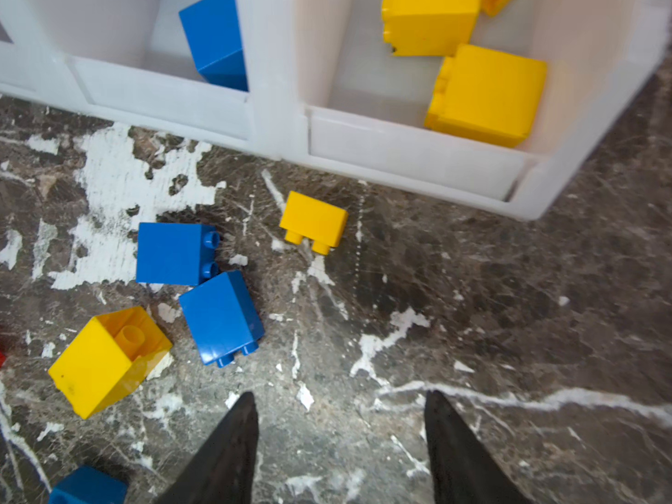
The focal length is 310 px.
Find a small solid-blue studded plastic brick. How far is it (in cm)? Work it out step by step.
Position in the image: (174, 248)
Endpoints: (137, 253), (214, 255)
Size in the image = sqrt((214 - 137)^2 + (255 - 253)^2) = 77 px
True size: about 4.3 cm
Distance = focal length * true size / size in the image = 310 * 4.3 / 77 = 17.3 cm
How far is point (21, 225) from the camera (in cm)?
20.3
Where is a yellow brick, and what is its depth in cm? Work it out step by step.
Position in the image: (432, 1)
Endpoints: (381, 6), (479, 6)
Size in the image = 479 - 381 = 98 px
True size: about 4.3 cm
Distance = focal length * true size / size in the image = 310 * 4.3 / 98 = 13.6 cm
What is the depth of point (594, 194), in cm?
15.9
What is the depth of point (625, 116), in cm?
15.9
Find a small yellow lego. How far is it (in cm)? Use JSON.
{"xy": [116, 349], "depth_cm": 15.6}
